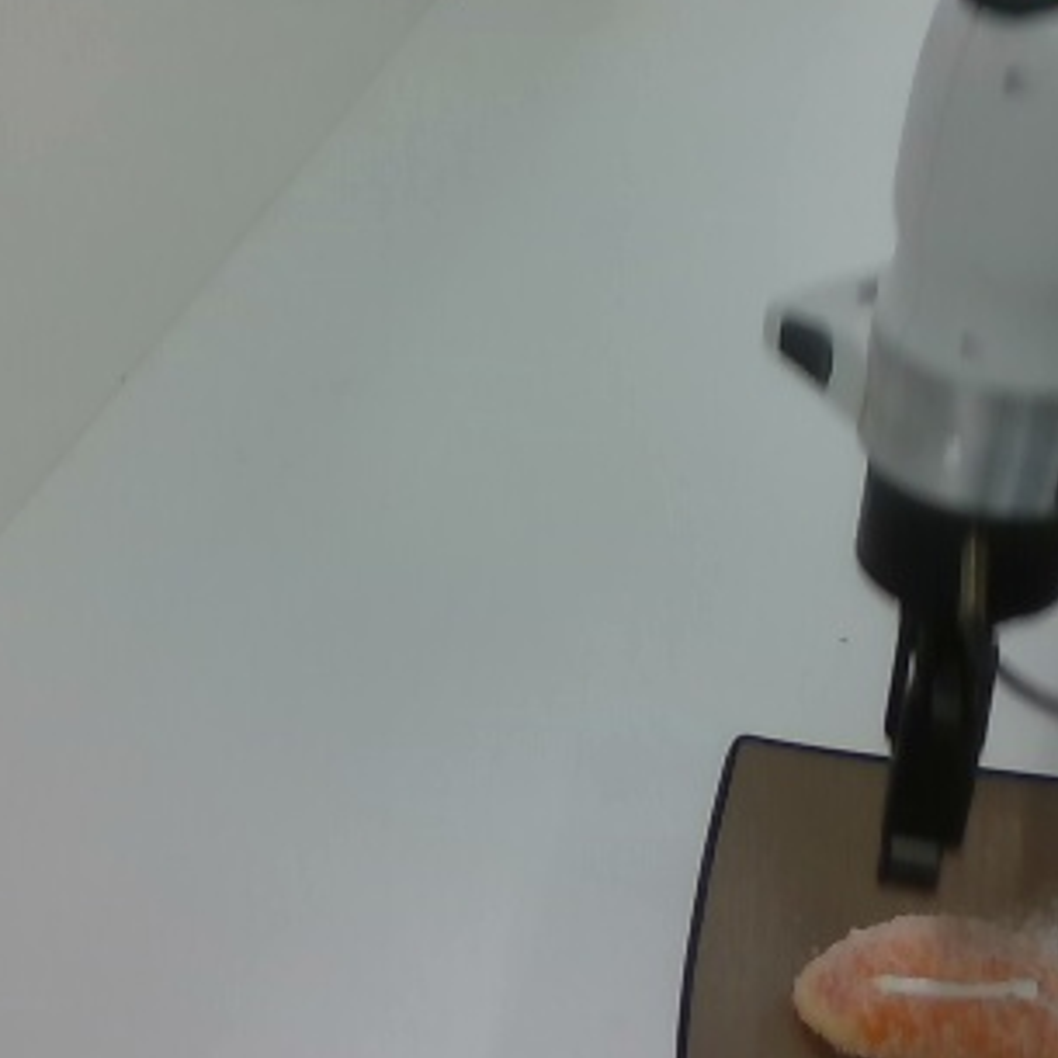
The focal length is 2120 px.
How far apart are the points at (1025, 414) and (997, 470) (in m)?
0.02
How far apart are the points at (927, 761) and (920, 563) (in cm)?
6.6
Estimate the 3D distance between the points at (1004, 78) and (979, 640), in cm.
20.5
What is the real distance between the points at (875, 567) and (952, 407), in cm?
8.4
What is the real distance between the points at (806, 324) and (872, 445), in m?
0.05
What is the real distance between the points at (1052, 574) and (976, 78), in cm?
18.6
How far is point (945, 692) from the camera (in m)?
0.71
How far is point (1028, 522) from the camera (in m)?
0.69
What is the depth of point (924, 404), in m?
0.66
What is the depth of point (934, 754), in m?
0.70
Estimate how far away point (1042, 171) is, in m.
0.60
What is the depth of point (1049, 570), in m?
0.70
